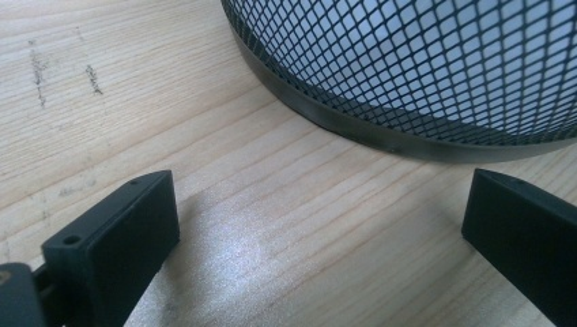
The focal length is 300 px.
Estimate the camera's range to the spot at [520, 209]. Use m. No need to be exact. 0.08 meters.
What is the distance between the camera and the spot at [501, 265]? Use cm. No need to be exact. 9 centimeters.
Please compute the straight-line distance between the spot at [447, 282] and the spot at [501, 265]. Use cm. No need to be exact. 4 centimeters.
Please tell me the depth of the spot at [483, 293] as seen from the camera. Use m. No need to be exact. 0.13 meters.
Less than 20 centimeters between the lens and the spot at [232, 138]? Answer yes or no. Yes.
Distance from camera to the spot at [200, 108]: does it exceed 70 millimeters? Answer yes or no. Yes.
